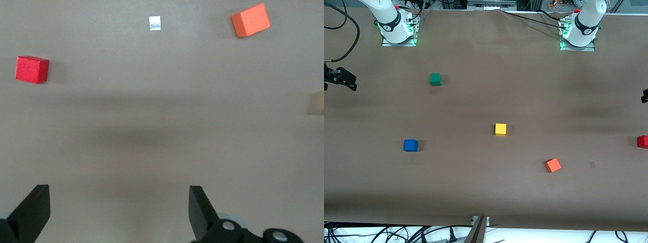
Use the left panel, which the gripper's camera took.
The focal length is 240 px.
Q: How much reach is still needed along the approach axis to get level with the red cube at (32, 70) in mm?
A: approx. 336 mm
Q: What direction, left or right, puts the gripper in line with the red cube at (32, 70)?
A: left
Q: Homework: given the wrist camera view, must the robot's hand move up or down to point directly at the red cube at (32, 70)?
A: up
